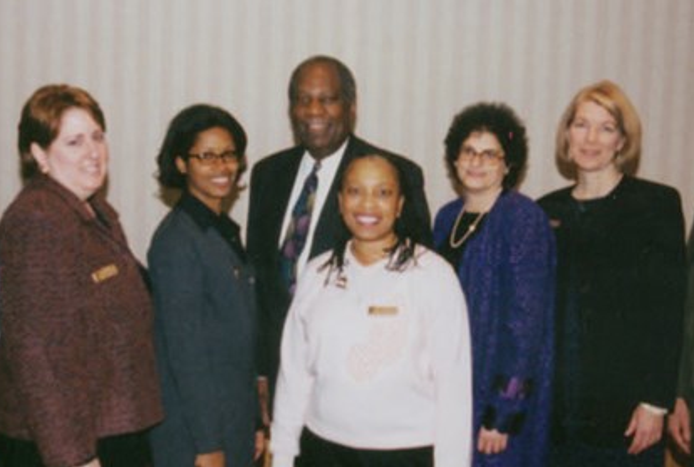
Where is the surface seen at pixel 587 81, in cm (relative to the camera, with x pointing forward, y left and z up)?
(373, -112, 71)

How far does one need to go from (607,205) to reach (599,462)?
771 millimetres

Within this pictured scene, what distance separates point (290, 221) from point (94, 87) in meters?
1.38

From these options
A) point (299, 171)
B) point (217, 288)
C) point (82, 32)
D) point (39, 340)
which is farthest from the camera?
point (82, 32)

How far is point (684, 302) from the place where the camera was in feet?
7.96

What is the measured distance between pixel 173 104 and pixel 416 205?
5.32 ft

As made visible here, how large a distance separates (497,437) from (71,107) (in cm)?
145

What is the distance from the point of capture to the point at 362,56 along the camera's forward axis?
3.64 metres

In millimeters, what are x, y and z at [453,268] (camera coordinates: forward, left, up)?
(2331, -309, -102)

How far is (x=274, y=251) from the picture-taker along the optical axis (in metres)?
2.73

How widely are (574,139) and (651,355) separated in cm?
68

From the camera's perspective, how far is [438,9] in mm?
3651

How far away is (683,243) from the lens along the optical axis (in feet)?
7.83

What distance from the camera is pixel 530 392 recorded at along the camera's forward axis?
7.40 ft

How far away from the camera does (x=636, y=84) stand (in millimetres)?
3738

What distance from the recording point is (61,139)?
6.65 ft

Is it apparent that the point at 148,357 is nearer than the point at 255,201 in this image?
Yes

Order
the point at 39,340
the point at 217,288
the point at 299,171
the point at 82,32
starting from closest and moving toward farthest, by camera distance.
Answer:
the point at 39,340
the point at 217,288
the point at 299,171
the point at 82,32

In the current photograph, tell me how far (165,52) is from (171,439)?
195cm

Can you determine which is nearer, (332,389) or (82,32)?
(332,389)

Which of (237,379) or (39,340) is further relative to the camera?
(237,379)

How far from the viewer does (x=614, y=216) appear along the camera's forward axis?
2.37 m

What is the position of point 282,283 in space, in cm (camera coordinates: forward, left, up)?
(267, 22, -17)
